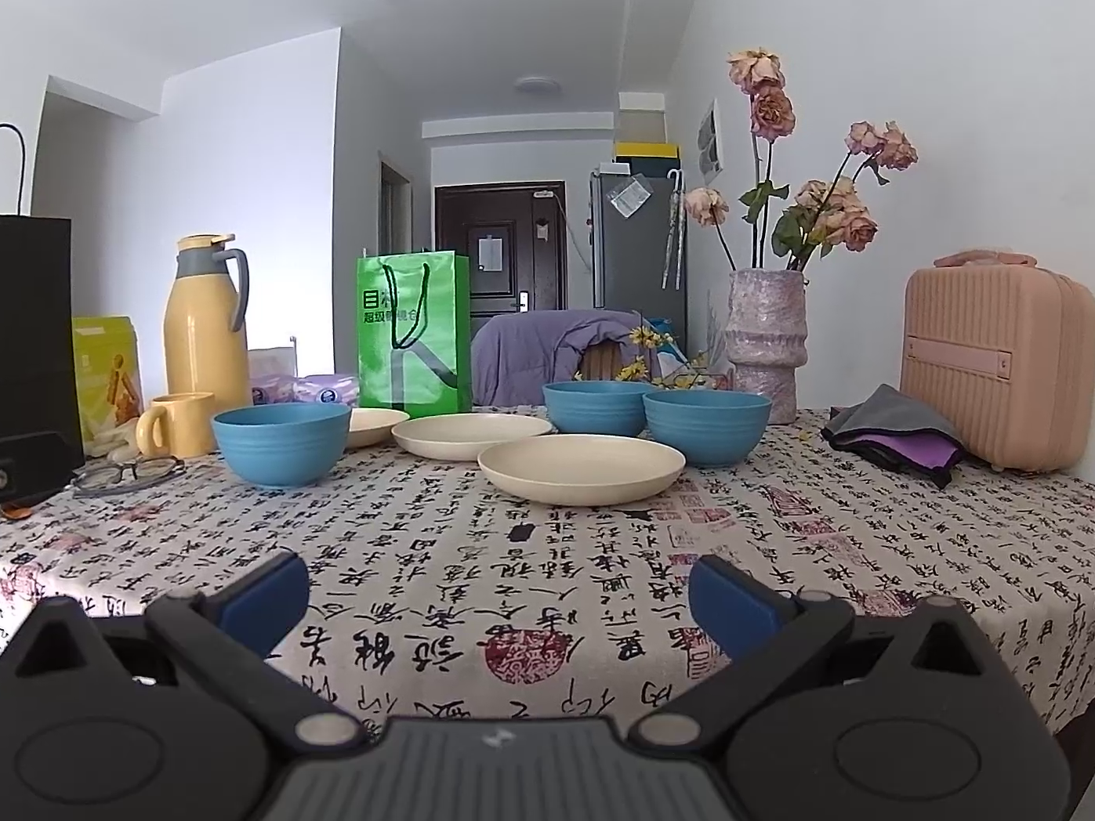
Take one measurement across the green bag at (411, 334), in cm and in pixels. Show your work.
Real size ≈ 19.3 cm
Opposite edges: (357, 336), (470, 333)
Size in the image = √((470 - 357)² + (336 - 333)²) = 113 px
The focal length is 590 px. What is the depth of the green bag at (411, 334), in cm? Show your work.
Depth = focal length · real size / size in the image = 590 · 19.3 / 113 = 100.8 cm
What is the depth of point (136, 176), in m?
3.21
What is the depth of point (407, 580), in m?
0.36
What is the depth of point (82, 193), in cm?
327.4
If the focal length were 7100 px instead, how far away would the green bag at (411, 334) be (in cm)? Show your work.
Depth = focal length · real size / size in the image = 7100 · 19.3 / 113 = 1212.7 cm
